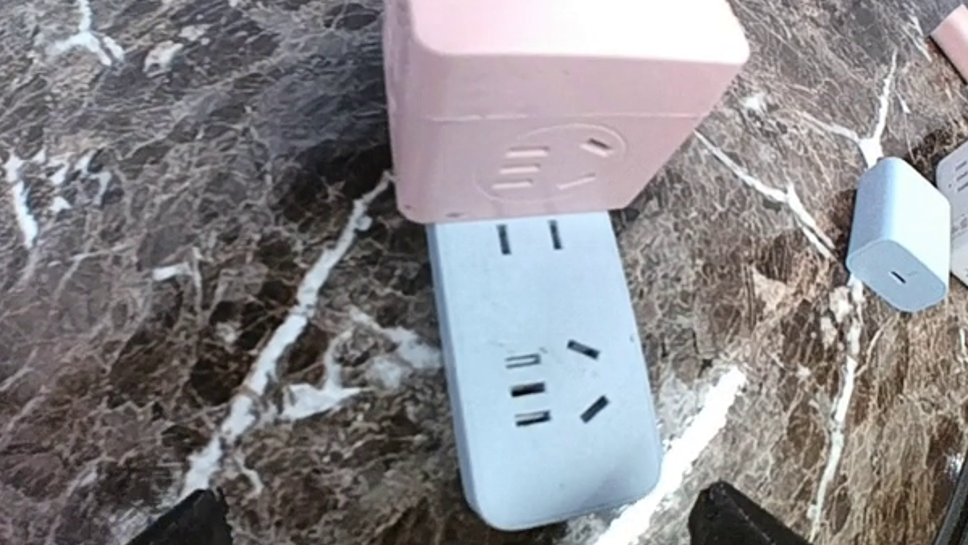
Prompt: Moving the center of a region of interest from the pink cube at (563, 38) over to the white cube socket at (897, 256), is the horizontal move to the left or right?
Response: right

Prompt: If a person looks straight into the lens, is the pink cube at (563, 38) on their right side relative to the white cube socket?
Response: yes

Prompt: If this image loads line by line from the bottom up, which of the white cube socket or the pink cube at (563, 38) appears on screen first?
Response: the white cube socket

